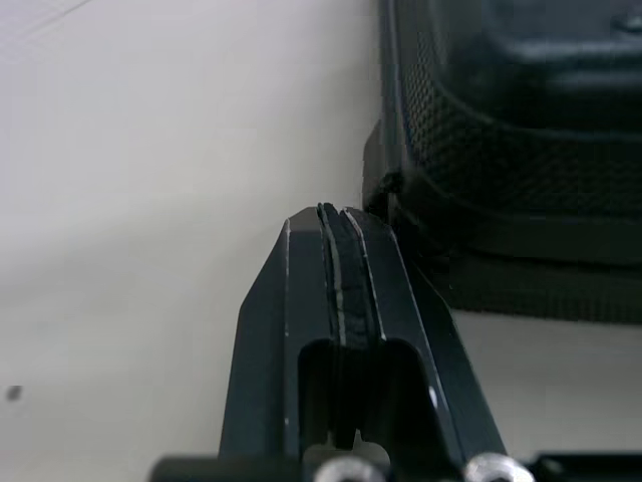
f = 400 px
1. How far are the surface at <354, 216> and the surface at <289, 223> from each other?
1.3 cm
2. At what distance from the camera does the surface at <289, 223> appear?
7.4 cm
3. If you stretched a string from the surface at <277, 248> straight to the surface at <403, 25>, how long would it be?
5.2 cm
4. The surface at <416, 218> and the surface at <603, 304>: distance?
4.2 cm
5. Please report the distance between the lens and the surface at <403, 25>.
7.9 cm
6. What's the z-distance of the surface at <354, 216> from the camera?
7.7 cm
